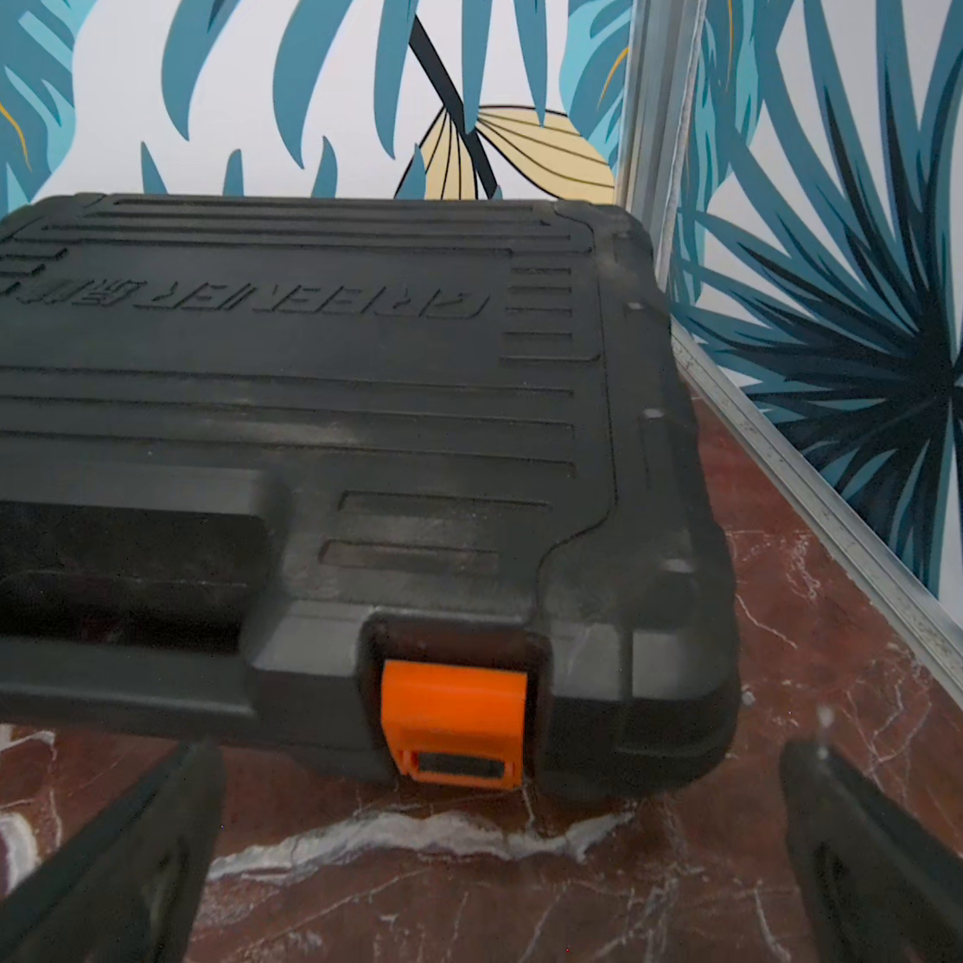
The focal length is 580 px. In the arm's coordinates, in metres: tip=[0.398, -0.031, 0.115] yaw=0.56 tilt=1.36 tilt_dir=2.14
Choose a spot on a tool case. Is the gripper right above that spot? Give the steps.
Tool case: pixel (220, 376)
Where the gripper would land: (510, 951)
Error right in the image: about -0.105 m
Error up in the image: about 0.138 m
Image right, in the arm's axes = (cos(yaw), sin(yaw)) = (cos(0.56), sin(0.56)) = (0.847, 0.531)
Image up, in the arm's axes = (-sin(yaw), cos(yaw)) = (-0.531, 0.847)
Move = error right * image right + error up * image up = -0.105 * (0.847, 0.531) + 0.138 * (-0.531, 0.847) = (-0.162, 0.061) m
Target = tip + move = (0.398, -0.031) + (-0.162, 0.061) = (0.236, 0.030) m
Length of the move = sqrt((-0.162)^2 + 0.061^2) = 0.173 m
Lined up (within 0.02 m)? 0.173 >= 0.02, so no
